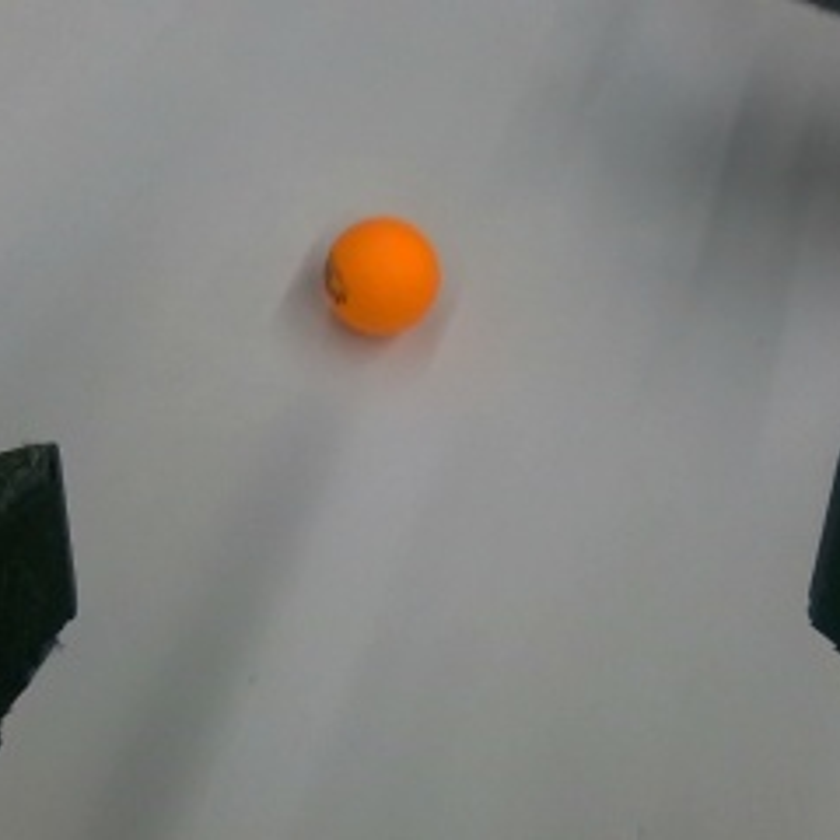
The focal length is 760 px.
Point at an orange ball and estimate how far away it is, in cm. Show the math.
Pixel: (383, 274)
Opposite edges: (383, 218), (383, 334)
Apparent span = 334 - 218 = 116 px
Real span ~ 3.9 cm
Depth = focal length * real span / apparent span = 760 * 3.9 / 116 = 25.6 cm
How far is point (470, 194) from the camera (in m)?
0.315
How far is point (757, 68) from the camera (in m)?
0.362
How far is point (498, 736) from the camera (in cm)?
23.6
